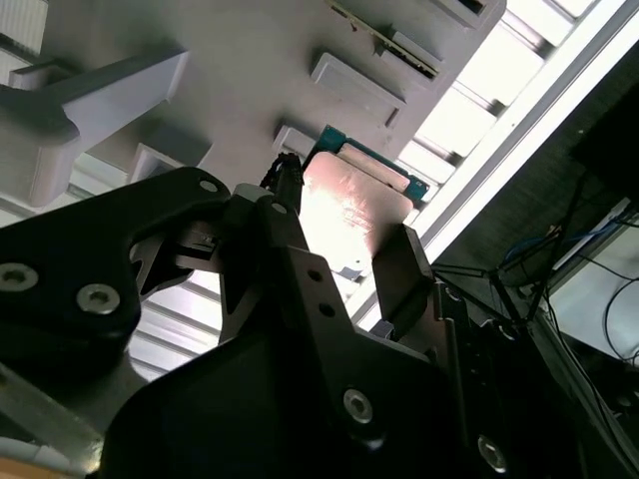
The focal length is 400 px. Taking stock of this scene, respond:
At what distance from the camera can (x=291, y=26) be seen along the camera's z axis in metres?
0.220

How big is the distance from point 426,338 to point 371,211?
5.7 centimetres

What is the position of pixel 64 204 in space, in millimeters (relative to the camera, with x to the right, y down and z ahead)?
(-188, -24, 291)

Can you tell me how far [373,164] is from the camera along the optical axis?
0.143 meters

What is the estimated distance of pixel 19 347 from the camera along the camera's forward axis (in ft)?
0.191

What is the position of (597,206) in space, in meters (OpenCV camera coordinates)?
(0.837, -0.091, 1.173)

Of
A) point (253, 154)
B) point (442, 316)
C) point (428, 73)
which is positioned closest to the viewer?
point (442, 316)

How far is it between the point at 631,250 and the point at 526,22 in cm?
120.9

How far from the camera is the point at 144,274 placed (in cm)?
9.7

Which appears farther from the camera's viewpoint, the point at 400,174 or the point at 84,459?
the point at 400,174

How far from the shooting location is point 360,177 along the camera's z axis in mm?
142

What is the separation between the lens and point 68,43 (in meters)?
0.228

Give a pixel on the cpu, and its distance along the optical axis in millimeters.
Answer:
(349, 205), 148 millimeters

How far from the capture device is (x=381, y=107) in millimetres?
233

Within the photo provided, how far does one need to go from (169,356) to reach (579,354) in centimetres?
160.4

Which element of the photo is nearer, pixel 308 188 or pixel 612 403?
pixel 308 188

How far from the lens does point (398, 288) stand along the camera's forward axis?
0.138m

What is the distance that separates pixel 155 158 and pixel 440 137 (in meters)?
0.183
